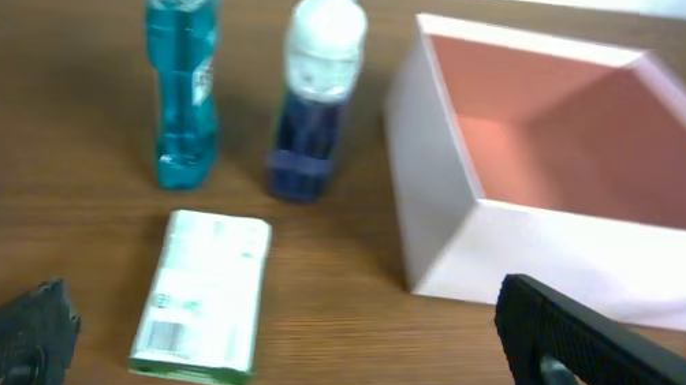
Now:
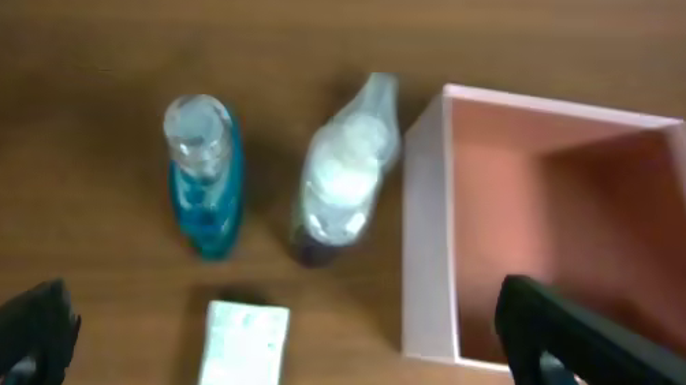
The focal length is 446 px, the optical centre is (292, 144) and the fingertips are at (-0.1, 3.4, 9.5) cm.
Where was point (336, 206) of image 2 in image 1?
[323, 57]
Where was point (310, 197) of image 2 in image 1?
[295, 54]
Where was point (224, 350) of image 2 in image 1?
[188, 254]
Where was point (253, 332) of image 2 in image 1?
[225, 239]
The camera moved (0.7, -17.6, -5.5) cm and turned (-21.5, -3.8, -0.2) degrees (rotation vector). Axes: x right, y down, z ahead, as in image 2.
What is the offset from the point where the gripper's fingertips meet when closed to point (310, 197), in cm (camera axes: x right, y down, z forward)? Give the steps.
In image 1: (295, 54)
Lens distortion: small
Without the rotation = (295, 54) rotated by (21.5, 3.8, 0.2) degrees = (329, -145)
Shift in y = -145 - 197 = -342 px
Pixels from centre = -145 - 144 = -289 px
Depth = (focal length * move down - pixels from centre * move ahead) / shift = (446 * (-17.6) - (-289) * (-5.5)) / (-342) = (-7849.6 - 1589.5) / (-342) = -9439.1 / (-342) = 27.6 cm
Right of the camera = (x - centre x) * depth / focal length = (310 - 292) * 27.6 / 446 = 1.1 cm
Down from the camera = (y - centre y) * depth / focal length = (197 - 144) * 27.6 / 446 = 3.3 cm
Offset = (right, down, depth) - fingertips = (1.1, 3.3, 27.6) - (-0.1, 3.4, 9.5) = (1.2, -0.1, 18.1) cm
Between the fingers? no
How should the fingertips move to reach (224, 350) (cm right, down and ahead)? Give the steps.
In image 1: (188, 254)
Lens distortion: small
Without the rotation = (188, 254) rotated by (21.5, 3.8, 0.2) degrees = (221, 83)
Shift in y = 83 - 350 = -267 px
Pixels from centre = 83 - 144 = -61 px
Depth = (focal length * move down - pixels from centre * move ahead) / shift = (446 * (-17.6) - (-61) * (-5.5)) / (-267) = (-7849.6 - 335.5) / (-267) = -8185.1 / (-267) = 30.7 cm
Right of the camera = (x - centre x) * depth / focal length = (224 - 292) * 30.7 / 446 = -4.7 cm
Down from the camera = (y - centre y) * depth / focal length = (350 - 144) * 30.7 / 446 = 14.2 cm
Offset = (right, down, depth) - fingertips = (-4.7, 14.2, 30.7) - (-0.1, 3.4, 9.5) = (-4.6, 10.8, 21.2) cm
Between the fingers? no
